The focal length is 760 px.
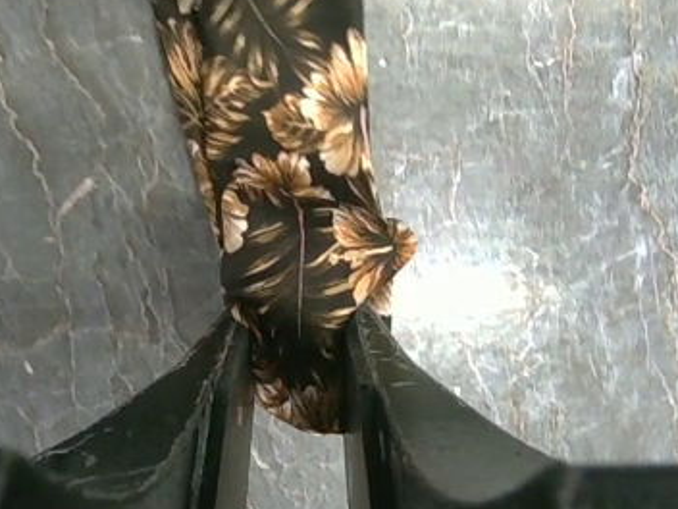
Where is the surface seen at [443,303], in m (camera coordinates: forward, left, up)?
(0.184, -0.025, -0.012)

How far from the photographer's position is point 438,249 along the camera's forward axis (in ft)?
0.591

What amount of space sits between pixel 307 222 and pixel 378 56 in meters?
0.041

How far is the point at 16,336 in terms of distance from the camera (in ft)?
0.540

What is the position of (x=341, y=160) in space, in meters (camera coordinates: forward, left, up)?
(0.160, 0.000, 0.020)

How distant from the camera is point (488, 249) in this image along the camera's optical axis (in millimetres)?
183

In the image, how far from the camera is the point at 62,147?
15.7 centimetres

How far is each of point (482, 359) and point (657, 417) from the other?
0.176ft

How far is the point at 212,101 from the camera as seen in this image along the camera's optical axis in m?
0.155

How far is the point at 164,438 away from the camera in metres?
0.083

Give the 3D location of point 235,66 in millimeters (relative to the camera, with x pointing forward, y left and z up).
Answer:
(154, 21, 39)

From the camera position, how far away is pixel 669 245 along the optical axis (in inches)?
7.58

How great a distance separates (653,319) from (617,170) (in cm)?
4.1

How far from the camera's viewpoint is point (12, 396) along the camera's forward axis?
6.61 inches

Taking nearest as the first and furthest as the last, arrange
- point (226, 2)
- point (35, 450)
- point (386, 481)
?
point (386, 481) → point (226, 2) → point (35, 450)

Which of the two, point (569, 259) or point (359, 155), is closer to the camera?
point (359, 155)

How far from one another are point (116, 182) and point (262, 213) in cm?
3.3

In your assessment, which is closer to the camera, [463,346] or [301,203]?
[301,203]

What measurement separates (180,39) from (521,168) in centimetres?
8.4

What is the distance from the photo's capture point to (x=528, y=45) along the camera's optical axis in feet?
0.567

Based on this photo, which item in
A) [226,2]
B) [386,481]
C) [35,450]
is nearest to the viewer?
[386,481]

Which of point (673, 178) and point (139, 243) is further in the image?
point (673, 178)

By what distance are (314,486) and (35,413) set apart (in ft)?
0.226
